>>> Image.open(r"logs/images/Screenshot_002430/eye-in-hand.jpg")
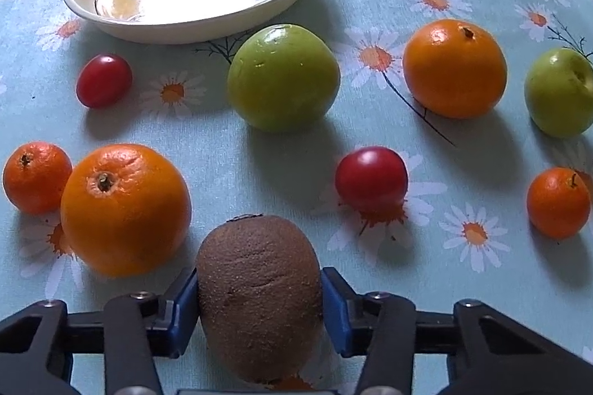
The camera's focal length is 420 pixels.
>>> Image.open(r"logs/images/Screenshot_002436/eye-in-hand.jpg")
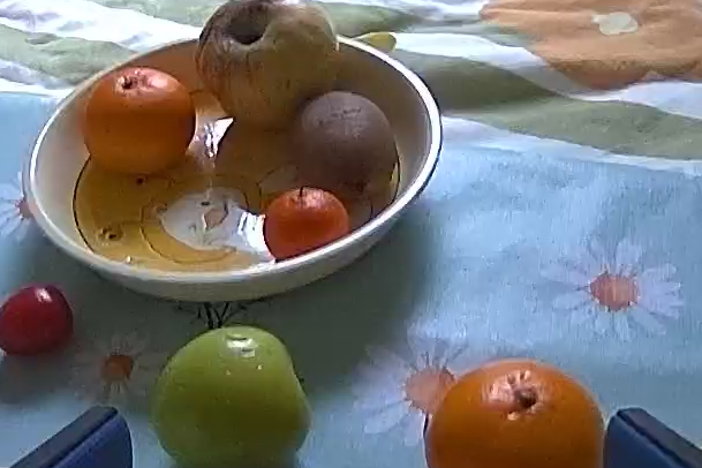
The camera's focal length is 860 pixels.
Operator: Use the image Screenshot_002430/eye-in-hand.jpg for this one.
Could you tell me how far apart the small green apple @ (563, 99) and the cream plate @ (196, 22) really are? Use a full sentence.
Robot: From the small green apple @ (563, 99) to the cream plate @ (196, 22) it is 21.1cm.
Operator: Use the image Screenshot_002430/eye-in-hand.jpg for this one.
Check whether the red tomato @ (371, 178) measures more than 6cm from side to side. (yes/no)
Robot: no
